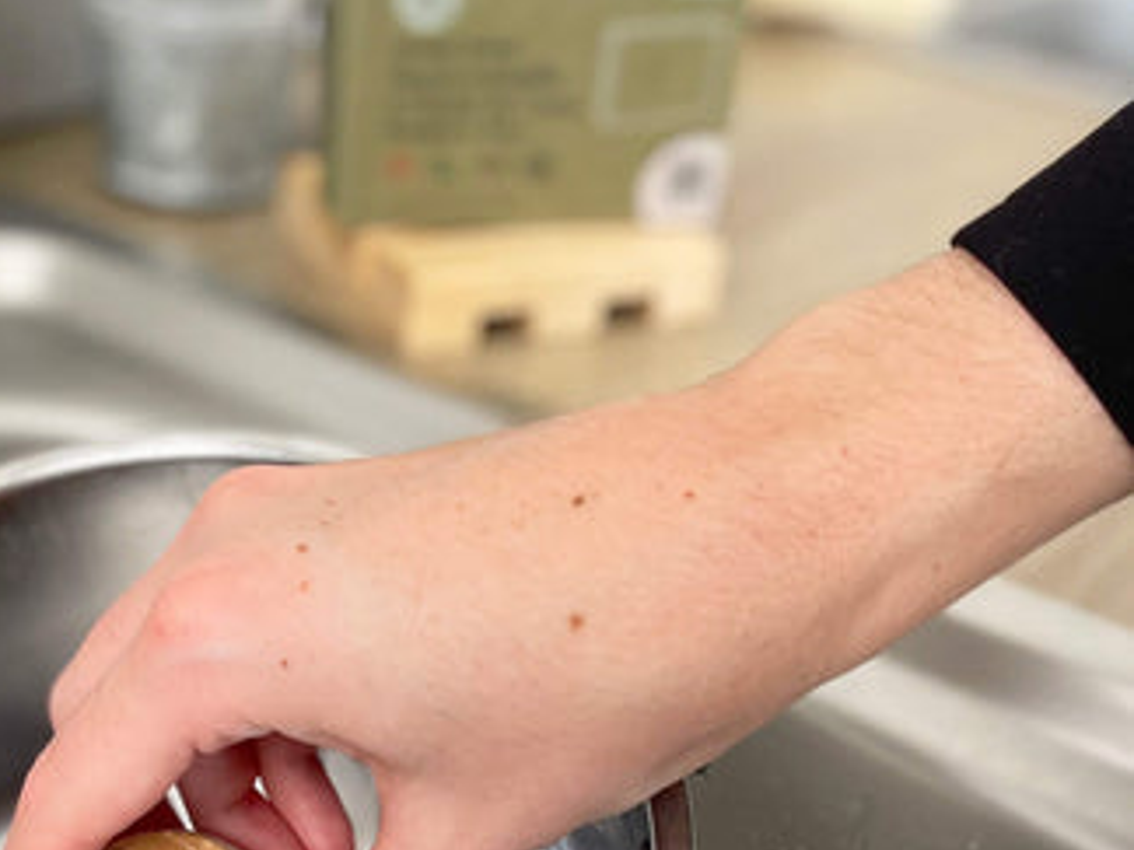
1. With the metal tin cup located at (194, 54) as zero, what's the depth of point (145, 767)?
around -26.0 centimeters
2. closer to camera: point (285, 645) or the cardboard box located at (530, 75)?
point (285, 645)
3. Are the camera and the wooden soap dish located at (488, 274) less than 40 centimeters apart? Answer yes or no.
no
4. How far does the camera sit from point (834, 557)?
around 53.1 centimeters
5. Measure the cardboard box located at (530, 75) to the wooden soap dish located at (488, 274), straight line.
around 5.2 centimeters
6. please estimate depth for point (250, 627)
around 53.5 centimeters
